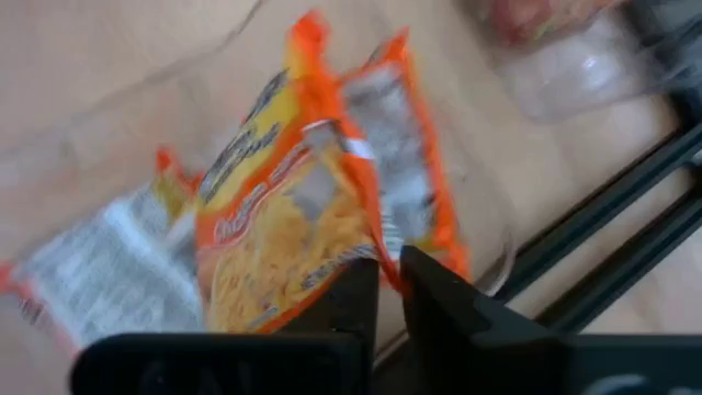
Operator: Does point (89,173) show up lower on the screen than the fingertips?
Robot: no
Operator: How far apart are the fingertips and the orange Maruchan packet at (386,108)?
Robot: 64 millimetres
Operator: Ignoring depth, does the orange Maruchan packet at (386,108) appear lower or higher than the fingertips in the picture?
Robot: higher
